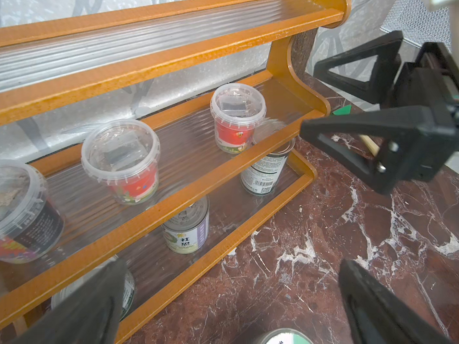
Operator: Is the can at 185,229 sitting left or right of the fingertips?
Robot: Going by the photo, left.
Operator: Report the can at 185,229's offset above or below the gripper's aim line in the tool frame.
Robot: Move the gripper 13.2 cm down.
